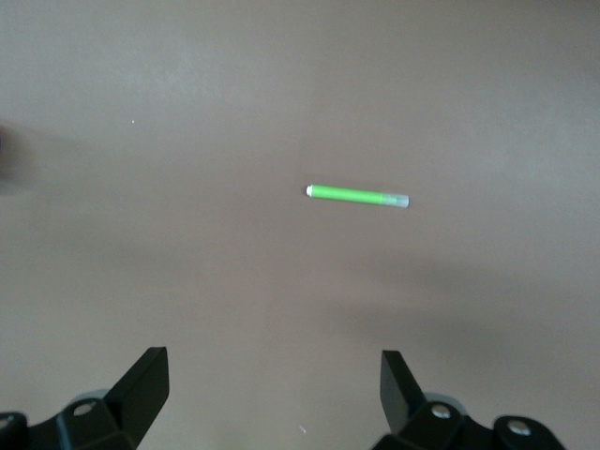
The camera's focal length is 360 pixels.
What is the distance between the camera and point [478, 248] (cm)? No need to be exact. Reply in plain English.
=> The depth is 49 centimeters.
From this vantage point, how far off is point [222, 180] (cm)? No need to be exact. Reply in plain English.
=> The camera is 48 centimeters from point [222, 180].
What's the as-the-crow-flies distance from point [67, 136] to point [478, 248] (cm)? No need to be exact. Reply in plain English.
=> It's about 57 centimeters.
In this picture, how far from the camera is point [1, 214] (cm)? No need to be exact. Reply in plain English.
=> Roughly 50 centimeters from the viewpoint.
How far does the camera sit from point [288, 346] (cm)? No need to be exact. Reply in plain English.
=> It's about 53 centimeters away.
Estimate the camera's range to point [85, 322]. (in cm) No need to be exact. Reply in plain English.
=> The camera is 53 centimeters from point [85, 322].
What's the range from the camera to point [102, 112] (cm)? No need to be exact. Reply in plain English.
=> Somewhere near 47 centimeters.
